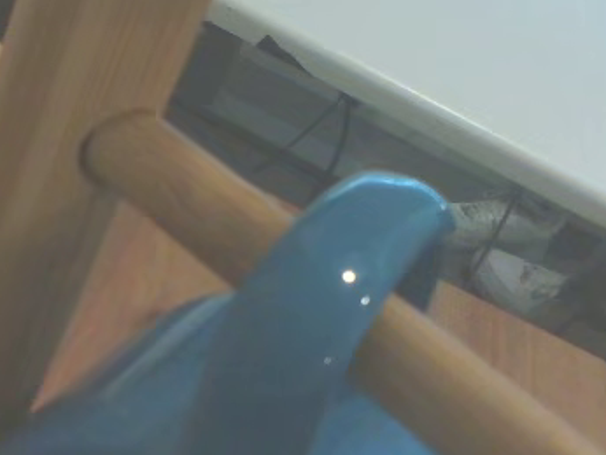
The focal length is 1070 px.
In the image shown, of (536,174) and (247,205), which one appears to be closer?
(247,205)

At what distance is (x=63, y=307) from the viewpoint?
0.413ft

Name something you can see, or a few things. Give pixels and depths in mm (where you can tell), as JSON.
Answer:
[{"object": "peg", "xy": [408, 384], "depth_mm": 126}, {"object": "handle", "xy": [310, 296]}]

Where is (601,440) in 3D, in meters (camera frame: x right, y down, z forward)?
(0.134, 0.096, 0.497)

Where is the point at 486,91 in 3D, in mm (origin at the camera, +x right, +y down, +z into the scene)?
(118, -88, 700)

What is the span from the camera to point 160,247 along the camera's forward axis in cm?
45.5

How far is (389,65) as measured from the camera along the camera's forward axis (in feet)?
2.190

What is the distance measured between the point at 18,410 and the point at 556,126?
60.9 cm

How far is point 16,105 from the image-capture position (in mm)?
108

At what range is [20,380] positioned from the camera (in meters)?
0.129

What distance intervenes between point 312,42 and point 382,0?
115mm

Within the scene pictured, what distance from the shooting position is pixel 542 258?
204.7 cm

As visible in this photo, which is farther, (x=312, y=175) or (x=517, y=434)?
(x=312, y=175)

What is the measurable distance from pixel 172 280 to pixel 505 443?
331 millimetres

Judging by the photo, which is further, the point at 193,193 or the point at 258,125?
the point at 258,125

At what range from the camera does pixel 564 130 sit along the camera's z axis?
70.4cm

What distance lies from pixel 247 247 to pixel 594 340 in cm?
182.7

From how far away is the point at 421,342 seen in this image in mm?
127
